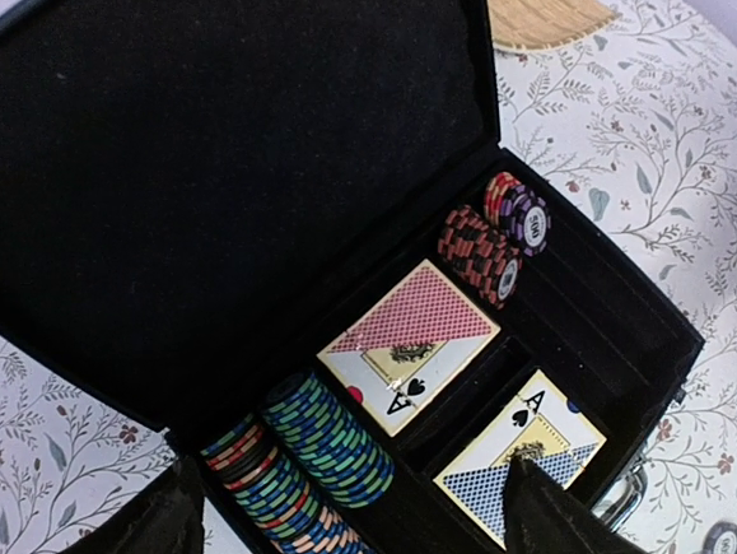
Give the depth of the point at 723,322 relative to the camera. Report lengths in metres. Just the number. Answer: 0.274
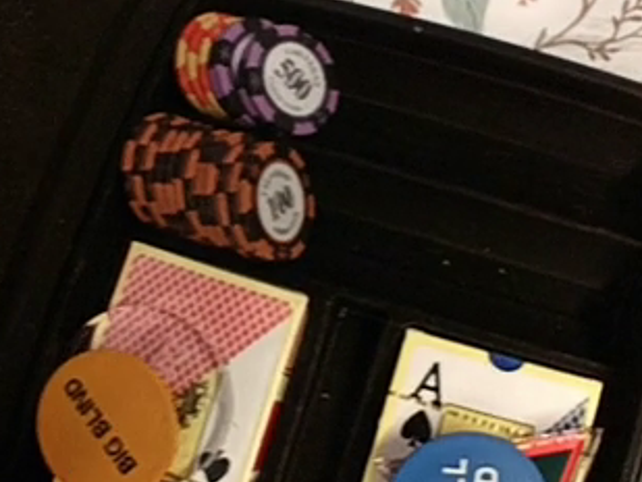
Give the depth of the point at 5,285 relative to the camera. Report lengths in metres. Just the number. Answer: 0.224
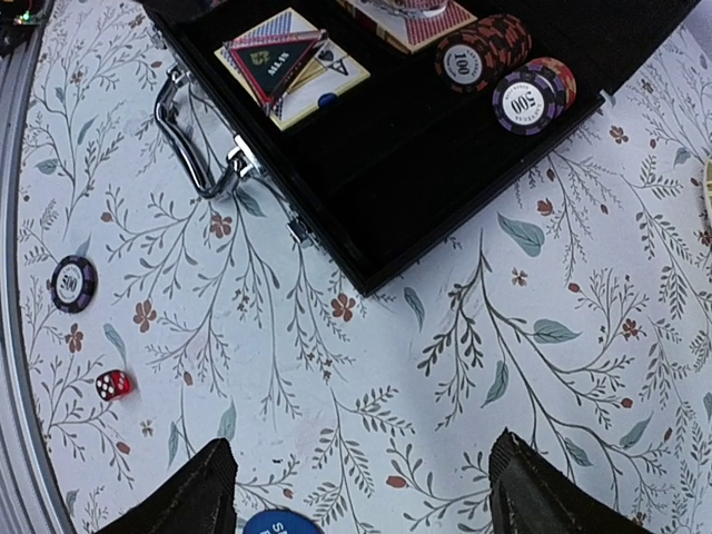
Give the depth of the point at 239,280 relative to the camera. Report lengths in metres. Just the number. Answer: 0.210
